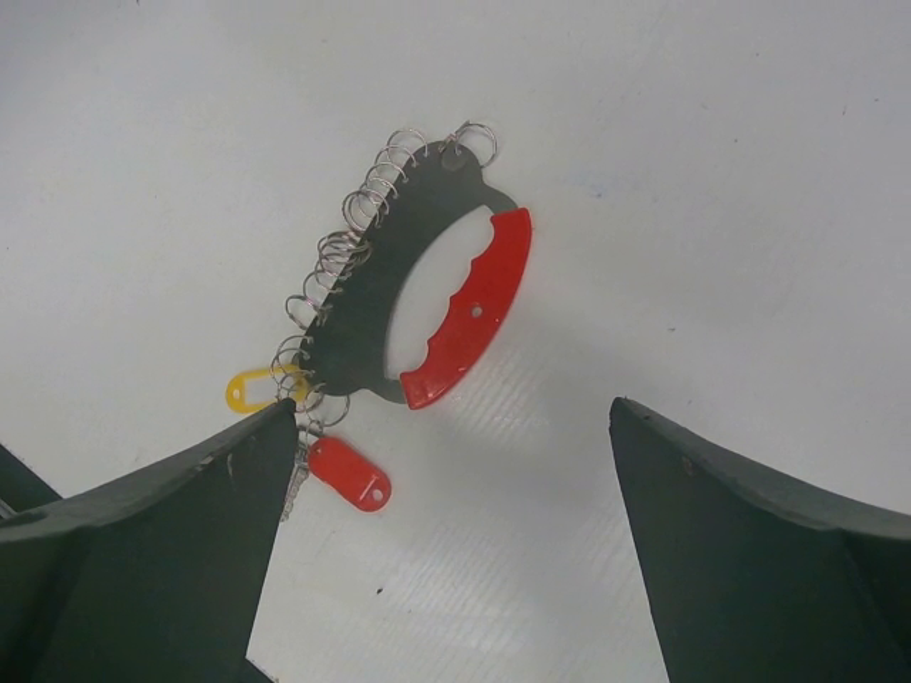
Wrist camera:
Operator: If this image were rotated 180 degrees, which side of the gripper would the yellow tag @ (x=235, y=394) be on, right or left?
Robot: right
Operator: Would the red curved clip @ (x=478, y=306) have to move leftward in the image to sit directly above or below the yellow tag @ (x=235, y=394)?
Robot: yes
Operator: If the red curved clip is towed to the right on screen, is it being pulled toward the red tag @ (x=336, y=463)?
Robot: no
